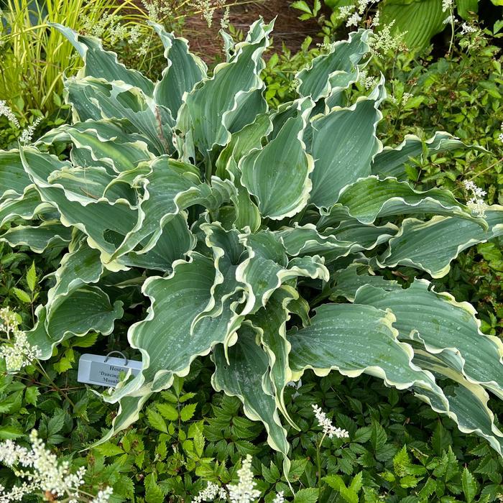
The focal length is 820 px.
| the white plant tag depth estimate (m) | 1.079 |
| distance from camera to the serrated green leaf at <31, 277> (m) | 1.097 |
| real distance the serrated green leaf at <31, 277> to the stem at <319, 462> (m) | 0.448 |
| approx. length of the white plant tag (m) | 0.083 |
